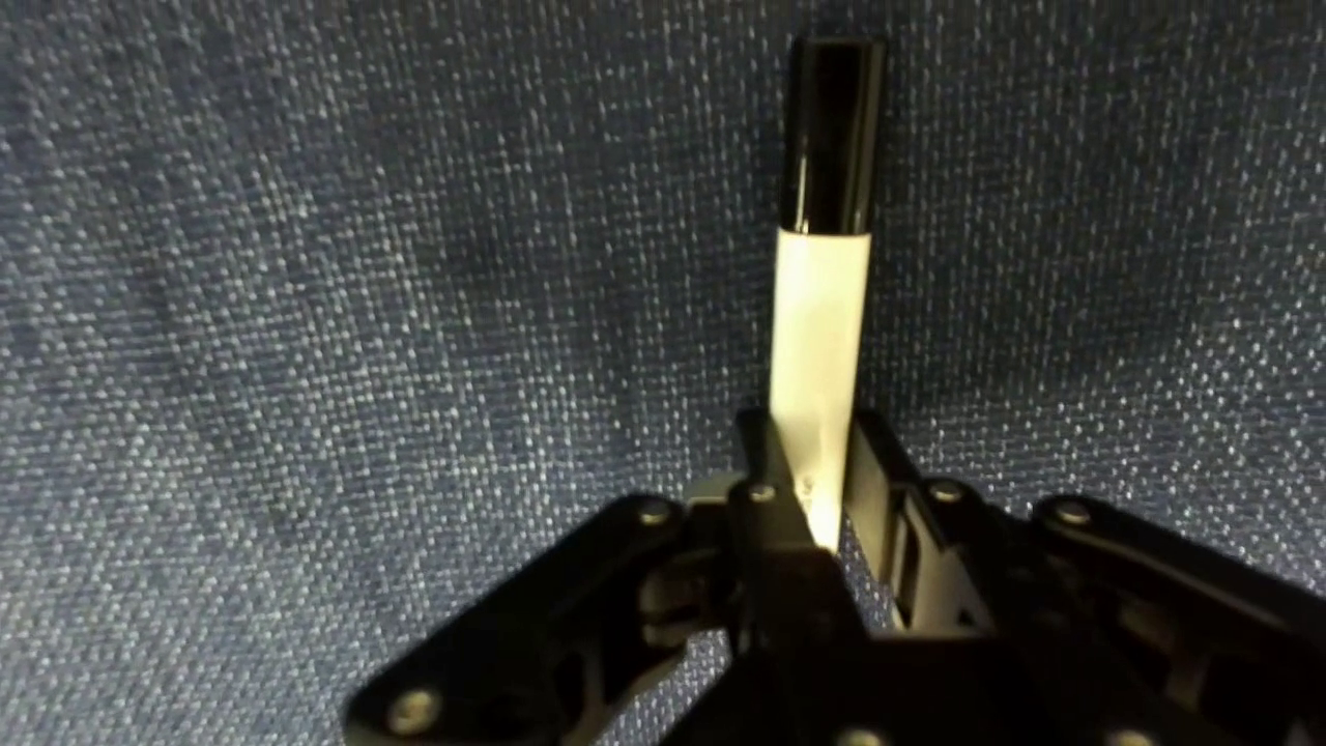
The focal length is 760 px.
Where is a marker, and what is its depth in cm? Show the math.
Position in the image: (835, 91)
Edge pixels: (775, 288), (864, 296)
Span in the image = √((864 - 775)² + (296 - 288)²) = 89 px
Real span ≈ 1.7 cm
Distance = focal length · real span / span in the image = 760 · 1.7 / 89 = 14.5 cm
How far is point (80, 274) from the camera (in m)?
0.16
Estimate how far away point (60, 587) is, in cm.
19.0
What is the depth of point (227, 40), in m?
0.14
